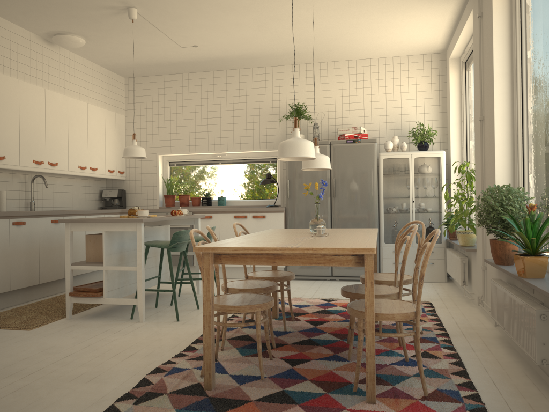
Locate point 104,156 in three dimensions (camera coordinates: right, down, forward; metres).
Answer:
(-2.35, -0.64, 6.56)

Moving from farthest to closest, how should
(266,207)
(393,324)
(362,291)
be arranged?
(266,207), (393,324), (362,291)

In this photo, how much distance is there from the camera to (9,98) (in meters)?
4.90

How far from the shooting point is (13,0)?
4.42 m

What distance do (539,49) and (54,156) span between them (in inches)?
196

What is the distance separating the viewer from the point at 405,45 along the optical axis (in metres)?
5.83

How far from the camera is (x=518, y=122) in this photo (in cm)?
351

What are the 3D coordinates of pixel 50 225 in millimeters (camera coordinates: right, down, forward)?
(-2425, 243, 5139)

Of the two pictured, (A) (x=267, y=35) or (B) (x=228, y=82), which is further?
(B) (x=228, y=82)

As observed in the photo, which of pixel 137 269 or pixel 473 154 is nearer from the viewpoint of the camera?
pixel 137 269

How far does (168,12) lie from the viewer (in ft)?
15.6

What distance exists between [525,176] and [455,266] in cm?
171

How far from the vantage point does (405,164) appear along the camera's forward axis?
19.0 feet

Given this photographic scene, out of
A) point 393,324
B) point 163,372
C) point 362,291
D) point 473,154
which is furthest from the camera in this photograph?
point 473,154

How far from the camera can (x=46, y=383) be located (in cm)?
261

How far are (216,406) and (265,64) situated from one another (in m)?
5.15

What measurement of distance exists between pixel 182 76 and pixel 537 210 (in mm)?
5210

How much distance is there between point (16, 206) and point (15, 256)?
1.00 m

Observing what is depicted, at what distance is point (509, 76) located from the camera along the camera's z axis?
3598 mm

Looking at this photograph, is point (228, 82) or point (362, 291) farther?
point (228, 82)

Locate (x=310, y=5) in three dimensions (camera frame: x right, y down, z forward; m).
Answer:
(0.35, -1.92, 4.62)

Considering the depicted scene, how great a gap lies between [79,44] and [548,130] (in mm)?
4825

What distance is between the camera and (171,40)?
555 cm
